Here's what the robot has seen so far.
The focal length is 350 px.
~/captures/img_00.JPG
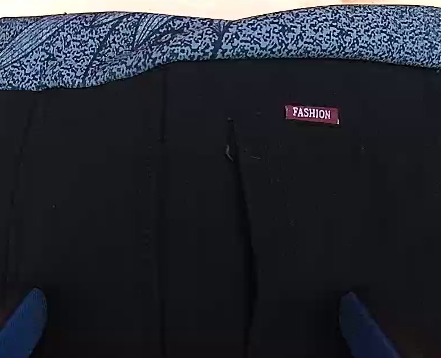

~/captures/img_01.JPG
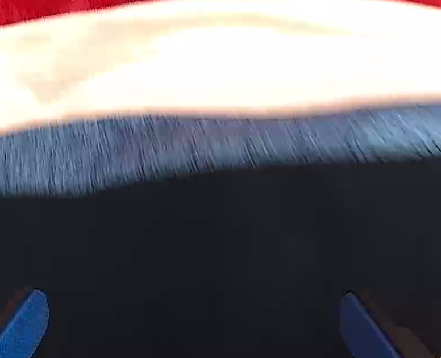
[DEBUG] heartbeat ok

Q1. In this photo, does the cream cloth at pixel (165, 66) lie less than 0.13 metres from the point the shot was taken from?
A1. no

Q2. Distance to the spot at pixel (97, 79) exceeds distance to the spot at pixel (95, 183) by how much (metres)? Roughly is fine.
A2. 0.03 metres

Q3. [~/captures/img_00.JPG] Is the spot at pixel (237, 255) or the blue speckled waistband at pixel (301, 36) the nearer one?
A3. the spot at pixel (237, 255)

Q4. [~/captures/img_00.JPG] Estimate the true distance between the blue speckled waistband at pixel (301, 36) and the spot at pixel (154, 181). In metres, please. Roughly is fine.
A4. 0.09 metres

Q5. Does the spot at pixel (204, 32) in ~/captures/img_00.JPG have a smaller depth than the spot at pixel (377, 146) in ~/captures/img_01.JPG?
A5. yes

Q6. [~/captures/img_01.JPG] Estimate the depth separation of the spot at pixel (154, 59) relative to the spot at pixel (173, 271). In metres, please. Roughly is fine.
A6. 0.05 metres

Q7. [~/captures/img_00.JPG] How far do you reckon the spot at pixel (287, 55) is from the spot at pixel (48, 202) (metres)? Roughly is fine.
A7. 0.12 metres

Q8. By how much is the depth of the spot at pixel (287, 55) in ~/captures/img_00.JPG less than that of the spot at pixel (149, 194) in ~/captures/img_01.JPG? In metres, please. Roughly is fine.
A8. 0.02 metres

